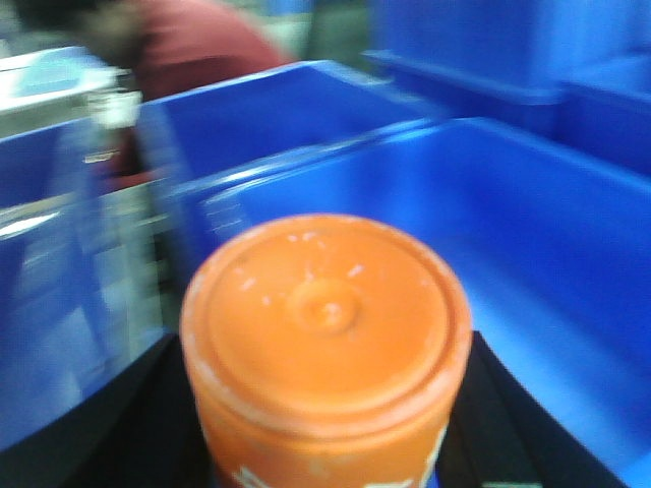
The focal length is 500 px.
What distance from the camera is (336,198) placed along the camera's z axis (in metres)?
0.592

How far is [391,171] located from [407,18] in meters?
0.366

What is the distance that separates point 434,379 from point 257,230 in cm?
4.5

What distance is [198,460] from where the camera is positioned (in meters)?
0.094

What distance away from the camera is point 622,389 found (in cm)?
42.9

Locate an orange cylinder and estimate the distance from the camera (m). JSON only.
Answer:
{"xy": [326, 315], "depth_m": 0.086}

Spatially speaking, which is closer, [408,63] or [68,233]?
[68,233]

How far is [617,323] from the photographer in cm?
47.1

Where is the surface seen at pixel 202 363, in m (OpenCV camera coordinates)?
(-0.017, 0.022, 0.080)

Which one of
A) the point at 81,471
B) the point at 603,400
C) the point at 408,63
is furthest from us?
the point at 408,63

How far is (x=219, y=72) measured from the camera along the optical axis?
0.976 m

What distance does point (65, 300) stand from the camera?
413mm

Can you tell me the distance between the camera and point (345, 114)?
857 mm

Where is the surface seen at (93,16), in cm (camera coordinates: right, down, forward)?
(-37.8, -35.5, 88.1)

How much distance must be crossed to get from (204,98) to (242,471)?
34.94 inches

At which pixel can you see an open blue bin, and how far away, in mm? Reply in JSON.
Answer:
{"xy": [538, 265], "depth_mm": 550}

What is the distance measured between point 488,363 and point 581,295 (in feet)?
1.548

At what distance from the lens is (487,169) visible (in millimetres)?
589

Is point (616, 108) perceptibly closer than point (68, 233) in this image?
No
